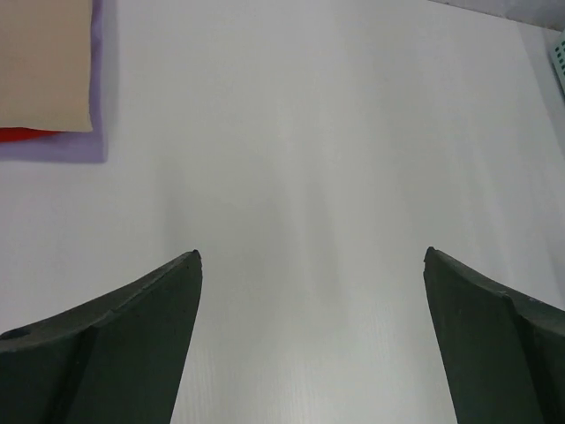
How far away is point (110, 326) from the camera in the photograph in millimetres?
86

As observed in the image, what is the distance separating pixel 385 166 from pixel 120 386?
0.380m

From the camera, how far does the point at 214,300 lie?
33.7 cm

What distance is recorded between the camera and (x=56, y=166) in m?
0.332

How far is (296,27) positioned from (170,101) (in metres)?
0.175

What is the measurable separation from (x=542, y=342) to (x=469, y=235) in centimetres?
40.4

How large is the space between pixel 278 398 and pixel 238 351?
0.054 meters

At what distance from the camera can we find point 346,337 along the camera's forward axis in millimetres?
360

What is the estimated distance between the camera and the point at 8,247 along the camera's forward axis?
0.307 m

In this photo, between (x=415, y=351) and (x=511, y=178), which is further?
(x=511, y=178)

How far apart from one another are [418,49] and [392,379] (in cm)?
40.6

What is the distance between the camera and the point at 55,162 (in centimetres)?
33.3

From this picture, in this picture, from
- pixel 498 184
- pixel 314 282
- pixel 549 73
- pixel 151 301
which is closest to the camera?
pixel 151 301

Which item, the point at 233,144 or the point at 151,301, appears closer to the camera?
the point at 151,301

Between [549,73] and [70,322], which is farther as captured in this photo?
[549,73]

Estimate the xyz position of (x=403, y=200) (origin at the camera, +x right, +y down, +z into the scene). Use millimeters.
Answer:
(137, -12, 420)

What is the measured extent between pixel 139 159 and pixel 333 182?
0.615 feet

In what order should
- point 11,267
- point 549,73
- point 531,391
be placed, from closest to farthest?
1. point 531,391
2. point 11,267
3. point 549,73

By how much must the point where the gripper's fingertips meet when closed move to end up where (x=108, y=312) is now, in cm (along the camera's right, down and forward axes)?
(-5.2, 0.4, -5.7)

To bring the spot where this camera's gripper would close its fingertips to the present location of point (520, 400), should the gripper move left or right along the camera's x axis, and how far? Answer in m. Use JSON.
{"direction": "right", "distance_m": 0.038}

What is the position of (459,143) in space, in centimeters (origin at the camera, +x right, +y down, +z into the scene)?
(22.5, -8.7, 46.7)

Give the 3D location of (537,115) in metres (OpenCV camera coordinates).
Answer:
(0.375, -0.143, 0.527)

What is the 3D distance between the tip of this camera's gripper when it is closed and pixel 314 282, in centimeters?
22.4

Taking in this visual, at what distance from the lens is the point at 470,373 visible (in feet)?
0.330

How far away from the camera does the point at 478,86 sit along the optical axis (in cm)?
50.5

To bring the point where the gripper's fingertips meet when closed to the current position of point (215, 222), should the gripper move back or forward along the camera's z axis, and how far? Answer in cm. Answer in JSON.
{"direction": "forward", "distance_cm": 20.7}

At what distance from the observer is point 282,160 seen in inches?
15.42
